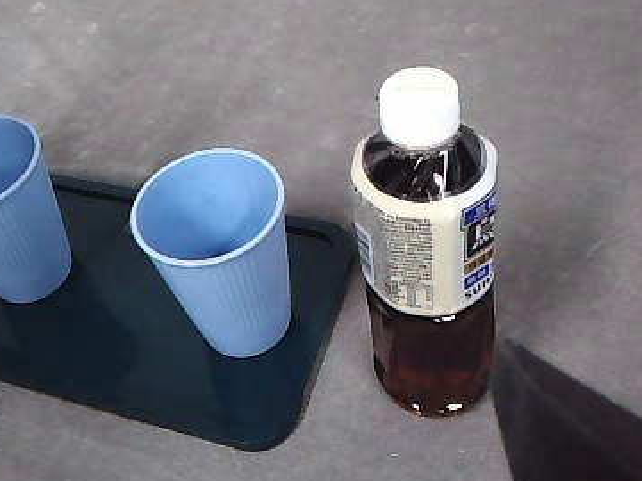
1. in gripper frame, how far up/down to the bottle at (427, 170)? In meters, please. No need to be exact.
The gripper should go 0.04 m down.
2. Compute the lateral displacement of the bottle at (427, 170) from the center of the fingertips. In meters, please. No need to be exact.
Should be 0.07 m right.
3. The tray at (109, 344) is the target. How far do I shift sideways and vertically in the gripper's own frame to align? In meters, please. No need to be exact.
The gripper should go 0.08 m left and 0.20 m down.
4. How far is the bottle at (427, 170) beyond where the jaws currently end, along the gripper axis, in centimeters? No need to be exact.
Close to 19 cm.
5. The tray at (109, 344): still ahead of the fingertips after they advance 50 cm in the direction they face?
No.
